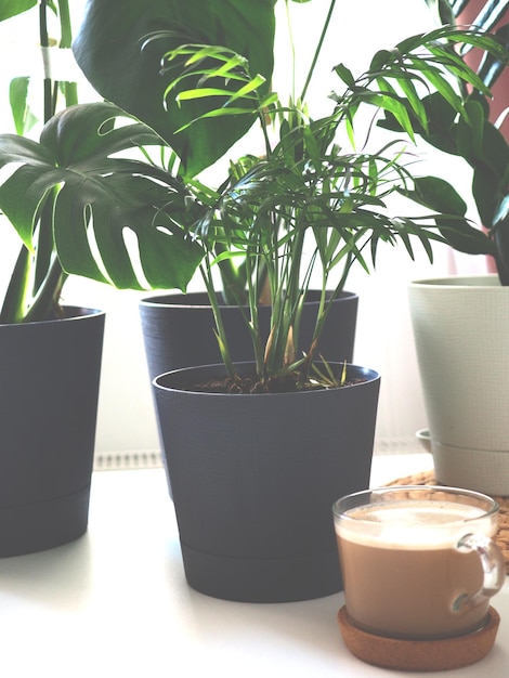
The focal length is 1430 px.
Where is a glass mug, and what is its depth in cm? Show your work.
Position in the image: (417, 559)
Edge pixels: (337, 539), (504, 578)
Apparent span = sqrt((504 - 337)**2 + (578 - 539)**2) = 171 px
True span ~ 9.7 cm
Depth = focal length * true span / apparent span = 1430 * 9.7 / 171 = 81.1 cm
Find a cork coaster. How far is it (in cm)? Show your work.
Position in the image: (418, 649)
Edge pixels: (347, 647), (492, 647)
Apparent span = 492 - 347 = 145 px
True span ~ 8.2 cm
Depth = focal length * true span / apparent span = 1430 * 8.2 / 145 = 80.9 cm
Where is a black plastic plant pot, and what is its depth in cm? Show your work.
Position in the image: (264, 481)
Edge pixels: (245, 600), (277, 394)
Apparent span = sqrt((277 - 245)**2 + (600 - 394)**2) = 208 px
True span ~ 13.1 cm
Depth = focal length * true span / apparent span = 1430 * 13.1 / 208 = 90.1 cm
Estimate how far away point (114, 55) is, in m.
0.94
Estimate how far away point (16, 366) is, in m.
0.98
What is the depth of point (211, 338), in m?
1.07
